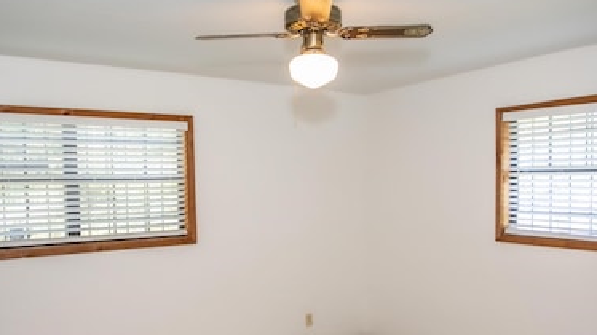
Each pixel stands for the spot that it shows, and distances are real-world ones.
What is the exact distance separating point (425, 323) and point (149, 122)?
2854mm

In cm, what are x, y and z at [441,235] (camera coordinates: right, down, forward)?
(120, 58, 420)

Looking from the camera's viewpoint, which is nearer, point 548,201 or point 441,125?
point 548,201

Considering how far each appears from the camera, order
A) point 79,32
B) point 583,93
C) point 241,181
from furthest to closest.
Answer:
point 241,181 → point 583,93 → point 79,32

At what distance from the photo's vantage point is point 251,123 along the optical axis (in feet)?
13.8

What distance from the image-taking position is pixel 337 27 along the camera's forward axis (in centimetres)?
217

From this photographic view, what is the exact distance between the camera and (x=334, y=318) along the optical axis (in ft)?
15.2

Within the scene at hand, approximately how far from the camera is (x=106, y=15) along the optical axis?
253 centimetres

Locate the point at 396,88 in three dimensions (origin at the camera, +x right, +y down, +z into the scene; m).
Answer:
(0.88, -0.70, 4.61)

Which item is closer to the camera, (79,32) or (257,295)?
(79,32)

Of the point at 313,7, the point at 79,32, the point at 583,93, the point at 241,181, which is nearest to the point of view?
the point at 313,7

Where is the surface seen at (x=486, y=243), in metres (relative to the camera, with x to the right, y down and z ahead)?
(1.45, 0.59, 3.85)

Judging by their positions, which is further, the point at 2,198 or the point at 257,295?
the point at 257,295

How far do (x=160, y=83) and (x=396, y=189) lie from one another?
2.25m

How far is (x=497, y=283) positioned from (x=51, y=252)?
3223 millimetres

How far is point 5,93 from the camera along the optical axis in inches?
127

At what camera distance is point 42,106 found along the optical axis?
3347mm

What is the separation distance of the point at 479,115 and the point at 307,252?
185cm

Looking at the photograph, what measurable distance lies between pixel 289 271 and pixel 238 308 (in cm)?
58

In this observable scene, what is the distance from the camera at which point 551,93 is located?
3.48 meters

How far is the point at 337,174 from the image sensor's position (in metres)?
4.73

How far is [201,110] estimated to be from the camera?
13.1 ft

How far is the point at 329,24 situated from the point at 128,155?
209cm
